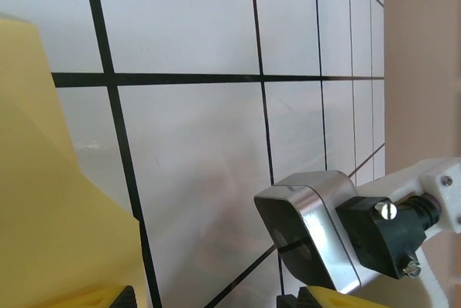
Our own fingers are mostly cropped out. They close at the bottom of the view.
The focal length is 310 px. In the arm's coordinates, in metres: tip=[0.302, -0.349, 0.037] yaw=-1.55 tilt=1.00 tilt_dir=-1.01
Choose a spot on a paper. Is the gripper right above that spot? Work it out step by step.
Paper: at (35, 209)
Going straight down, the gripper lands at: (149, 280)
Offset right in the picture ≈ -0.039 m
Offset up in the picture ≈ 0.029 m
Picture right, in the arm's axes = (cos(yaw), sin(yaw)) = (cos(-1.55), sin(-1.55)) = (0.021, -1.000)
Picture up, in the arm's axes = (-sin(yaw), cos(yaw)) = (1.000, 0.021)
Move = offset right × picture right + offset up × picture up = -0.039 × (0.021, -1.000) + 0.029 × (1.000, 0.021) = (0.028, 0.040) m
Target = tip + move = (0.302, -0.349) + (0.028, 0.040) = (0.330, -0.309) m
Length of the move = √(0.028² + 0.040²) = 0.049 m
Lined up (within 0.02 m)? 0.049 ≥ 0.02, so no
